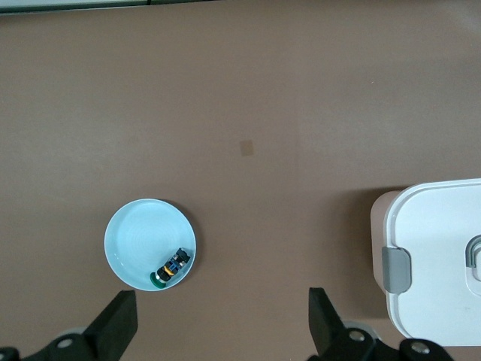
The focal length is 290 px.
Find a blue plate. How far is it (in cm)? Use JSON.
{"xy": [139, 241], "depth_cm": 58.8}
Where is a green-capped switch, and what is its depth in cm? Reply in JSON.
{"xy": [171, 268], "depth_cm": 55.0}
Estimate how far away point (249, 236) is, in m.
0.58
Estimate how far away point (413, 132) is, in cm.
54.7
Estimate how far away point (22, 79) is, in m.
0.59
